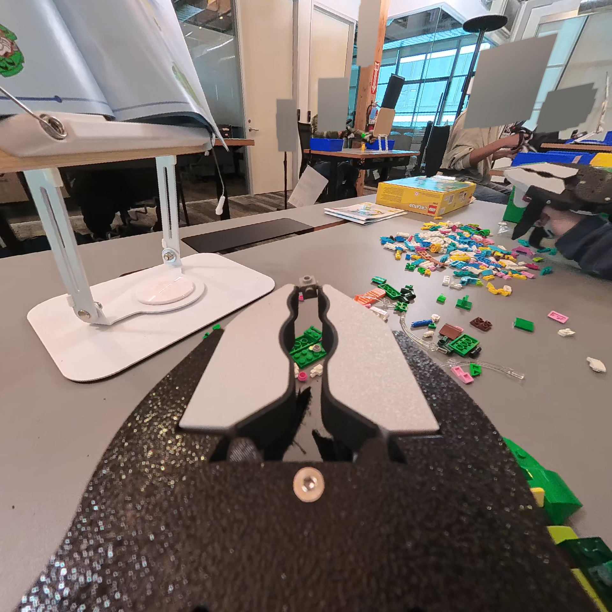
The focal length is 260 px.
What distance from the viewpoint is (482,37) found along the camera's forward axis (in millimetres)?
2780

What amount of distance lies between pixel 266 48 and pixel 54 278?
4.65 metres

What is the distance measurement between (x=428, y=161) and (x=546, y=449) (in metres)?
2.59

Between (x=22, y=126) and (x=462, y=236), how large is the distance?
618mm

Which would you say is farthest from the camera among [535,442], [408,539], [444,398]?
[535,442]

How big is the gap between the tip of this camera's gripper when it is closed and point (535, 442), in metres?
0.19

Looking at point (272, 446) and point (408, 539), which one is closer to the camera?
point (408, 539)

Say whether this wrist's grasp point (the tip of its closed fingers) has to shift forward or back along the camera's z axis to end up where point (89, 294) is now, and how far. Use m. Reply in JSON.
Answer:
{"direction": "forward", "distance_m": 0.080}

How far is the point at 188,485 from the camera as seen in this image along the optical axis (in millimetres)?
49

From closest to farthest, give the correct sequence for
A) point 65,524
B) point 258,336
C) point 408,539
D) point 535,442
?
point 408,539 < point 258,336 < point 65,524 < point 535,442

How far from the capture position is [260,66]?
3.51 meters

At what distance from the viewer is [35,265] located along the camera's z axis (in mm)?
361

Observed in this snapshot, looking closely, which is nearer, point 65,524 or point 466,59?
point 65,524

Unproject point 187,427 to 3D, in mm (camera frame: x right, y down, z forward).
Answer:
(-29, 30, 63)

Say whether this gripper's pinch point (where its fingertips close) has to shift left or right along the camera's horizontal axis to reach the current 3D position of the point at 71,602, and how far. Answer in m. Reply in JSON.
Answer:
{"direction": "left", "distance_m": 0.034}

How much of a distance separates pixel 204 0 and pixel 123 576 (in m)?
4.62

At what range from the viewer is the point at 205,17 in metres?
2.94

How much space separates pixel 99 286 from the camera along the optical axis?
314 mm

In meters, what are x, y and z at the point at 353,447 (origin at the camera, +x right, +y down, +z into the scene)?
(0.014, 0.040, 0.073)

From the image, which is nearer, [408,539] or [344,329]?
[408,539]

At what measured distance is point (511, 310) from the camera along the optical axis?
0.31 metres

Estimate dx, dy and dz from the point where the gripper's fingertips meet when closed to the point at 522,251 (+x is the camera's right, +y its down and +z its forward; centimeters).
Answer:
(40.5, -9.3, 33.7)

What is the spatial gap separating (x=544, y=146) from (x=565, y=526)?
10.908 ft

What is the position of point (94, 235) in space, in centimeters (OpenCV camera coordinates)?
(-140.1, -46.8, 170.1)

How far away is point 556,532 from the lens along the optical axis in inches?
4.84

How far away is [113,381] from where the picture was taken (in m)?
0.20

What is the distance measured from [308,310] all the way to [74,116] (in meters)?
0.23
